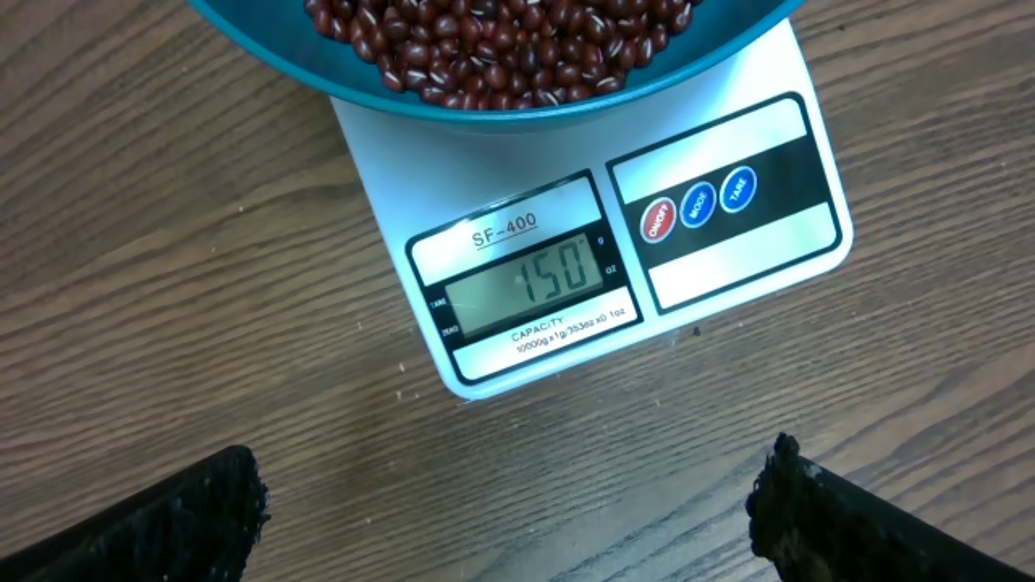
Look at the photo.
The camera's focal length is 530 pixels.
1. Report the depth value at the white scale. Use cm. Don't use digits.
eighteen centimetres
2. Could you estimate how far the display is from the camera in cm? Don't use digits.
eighteen centimetres
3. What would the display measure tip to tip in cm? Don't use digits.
five centimetres
